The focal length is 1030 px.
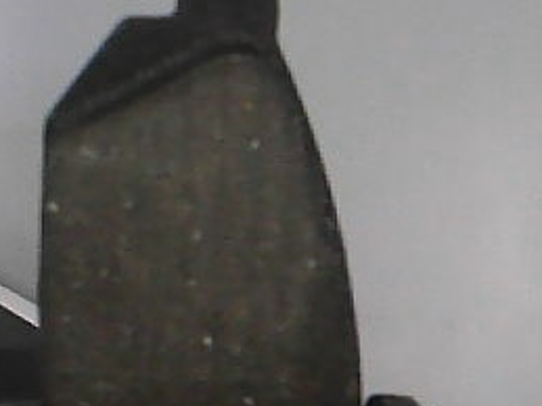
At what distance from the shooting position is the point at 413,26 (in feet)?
3.43

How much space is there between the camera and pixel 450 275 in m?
1.06

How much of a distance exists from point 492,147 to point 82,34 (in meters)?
0.42

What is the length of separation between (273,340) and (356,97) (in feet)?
3.14

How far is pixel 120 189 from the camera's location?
10.3cm

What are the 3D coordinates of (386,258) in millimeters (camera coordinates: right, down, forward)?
(116, 57, 1056)

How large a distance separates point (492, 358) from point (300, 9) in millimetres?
400

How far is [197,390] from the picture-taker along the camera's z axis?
10.4cm

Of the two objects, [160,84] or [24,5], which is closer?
[160,84]

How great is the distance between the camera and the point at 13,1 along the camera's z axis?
1.01 m

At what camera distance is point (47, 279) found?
0.12 m

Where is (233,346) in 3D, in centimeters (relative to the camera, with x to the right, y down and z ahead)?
(-0.4, 1.4, 10.4)

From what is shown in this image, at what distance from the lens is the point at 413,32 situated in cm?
104.6

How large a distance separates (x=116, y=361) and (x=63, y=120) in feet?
0.11

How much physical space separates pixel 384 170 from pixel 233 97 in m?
0.94

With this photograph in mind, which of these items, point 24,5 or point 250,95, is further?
point 24,5

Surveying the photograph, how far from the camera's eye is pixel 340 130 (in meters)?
1.05

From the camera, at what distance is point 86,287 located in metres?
0.10

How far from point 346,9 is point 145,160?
95.9cm

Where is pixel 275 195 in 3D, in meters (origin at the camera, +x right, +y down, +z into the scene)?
(0.000, -0.001, 0.110)

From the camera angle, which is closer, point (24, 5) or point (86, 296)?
point (86, 296)
